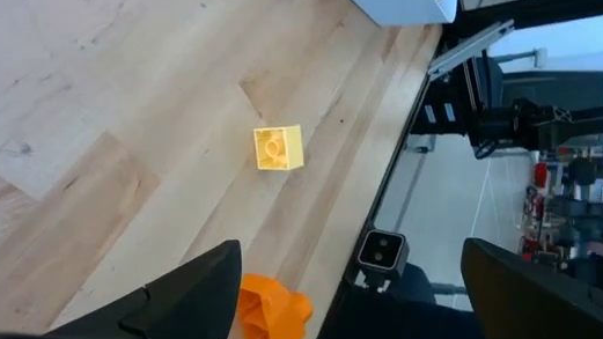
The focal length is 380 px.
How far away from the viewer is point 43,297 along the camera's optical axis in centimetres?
18.7

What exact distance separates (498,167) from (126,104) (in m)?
5.118

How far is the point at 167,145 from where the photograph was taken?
0.238 metres

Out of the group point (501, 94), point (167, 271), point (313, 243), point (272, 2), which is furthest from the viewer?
point (501, 94)

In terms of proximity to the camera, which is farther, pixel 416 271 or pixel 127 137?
pixel 416 271

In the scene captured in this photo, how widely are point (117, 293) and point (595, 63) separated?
4.471 m

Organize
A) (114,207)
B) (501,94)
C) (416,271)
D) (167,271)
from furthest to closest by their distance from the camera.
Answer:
(501,94), (416,271), (167,271), (114,207)

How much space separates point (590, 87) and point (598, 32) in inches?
68.56

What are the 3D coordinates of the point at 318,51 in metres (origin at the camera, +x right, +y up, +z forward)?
(0.017, 0.111, 0.358)

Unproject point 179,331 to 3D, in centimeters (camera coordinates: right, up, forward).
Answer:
(-2.3, -3.0, 7.0)

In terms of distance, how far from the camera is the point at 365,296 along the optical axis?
40.9 centimetres

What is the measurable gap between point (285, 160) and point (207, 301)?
205mm

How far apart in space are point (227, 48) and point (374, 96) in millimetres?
222

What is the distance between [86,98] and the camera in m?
0.201

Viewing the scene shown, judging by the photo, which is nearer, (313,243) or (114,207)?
(114,207)

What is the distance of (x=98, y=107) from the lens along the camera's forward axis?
0.206 metres

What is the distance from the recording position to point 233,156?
10.98 inches

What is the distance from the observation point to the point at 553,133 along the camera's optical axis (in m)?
0.649

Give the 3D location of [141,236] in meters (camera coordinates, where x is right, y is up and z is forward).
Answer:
(-0.094, -0.040, 0.225)

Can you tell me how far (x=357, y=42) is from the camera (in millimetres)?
410

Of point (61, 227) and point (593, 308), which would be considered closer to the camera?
point (593, 308)

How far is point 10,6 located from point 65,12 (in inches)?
0.86

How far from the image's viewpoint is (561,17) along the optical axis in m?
0.534
